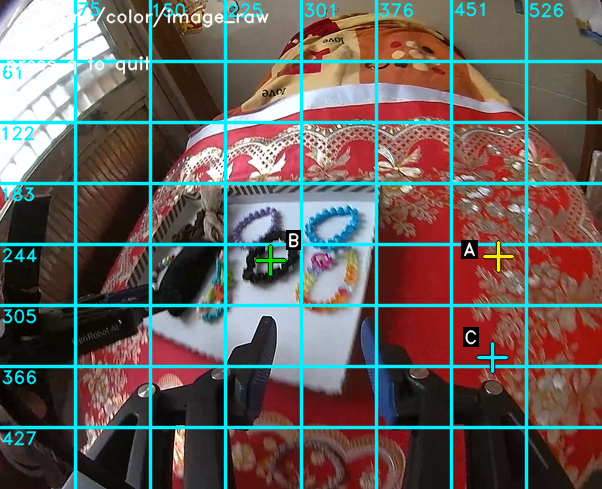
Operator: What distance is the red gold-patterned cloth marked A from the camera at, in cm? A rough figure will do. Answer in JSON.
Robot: {"answer_cm": 21}
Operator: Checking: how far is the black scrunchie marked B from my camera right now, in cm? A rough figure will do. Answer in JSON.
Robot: {"answer_cm": 30}
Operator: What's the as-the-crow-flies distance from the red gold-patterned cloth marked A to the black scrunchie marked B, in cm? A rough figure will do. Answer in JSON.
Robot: {"answer_cm": 26}
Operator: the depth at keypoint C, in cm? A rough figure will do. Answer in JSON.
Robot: {"answer_cm": 16}
